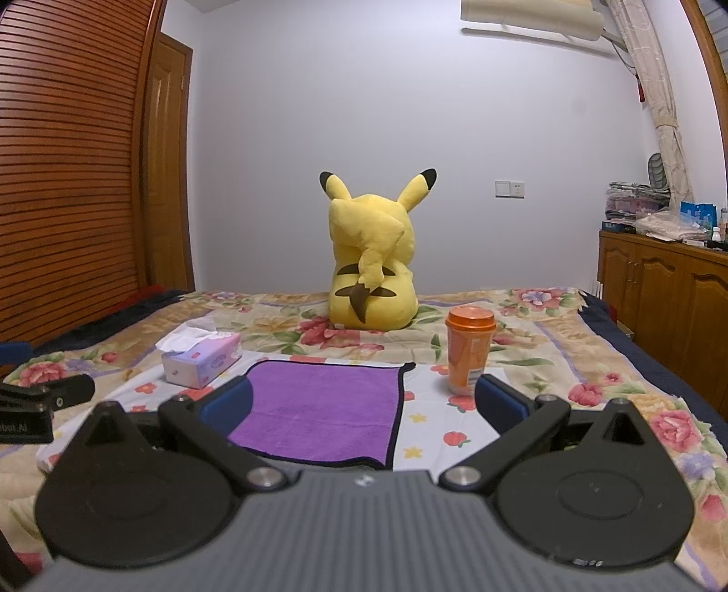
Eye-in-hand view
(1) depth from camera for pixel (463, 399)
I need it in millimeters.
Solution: Looks like 510 mm.
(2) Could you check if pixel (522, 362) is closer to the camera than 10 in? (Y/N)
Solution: N
